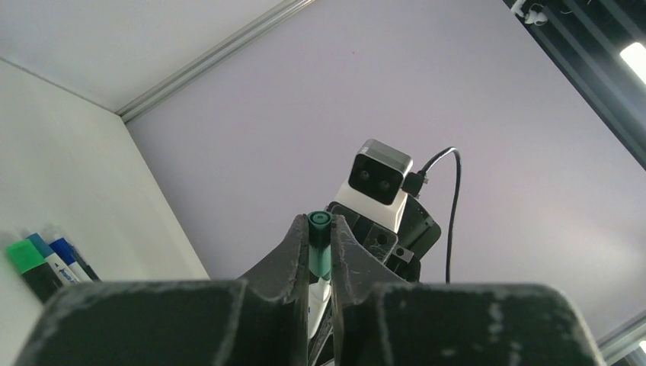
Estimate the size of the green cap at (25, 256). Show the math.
True span ≈ 3.1 cm
Opposite edges: (18, 241), (31, 268)
Apparent span = √((31 − 18)² + (268 − 241)²) = 30 px
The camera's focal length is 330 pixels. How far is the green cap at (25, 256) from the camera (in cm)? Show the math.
Distance = focal length × true span / apparent span = 330 × 3.1 / 30 = 34.1 cm
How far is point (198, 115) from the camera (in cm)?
81.1
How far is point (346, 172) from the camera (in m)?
0.77
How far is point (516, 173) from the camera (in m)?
0.73
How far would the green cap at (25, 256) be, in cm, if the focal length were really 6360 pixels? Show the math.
Distance = focal length × true span / apparent span = 6360 × 3.1 / 30 = 657.2 cm
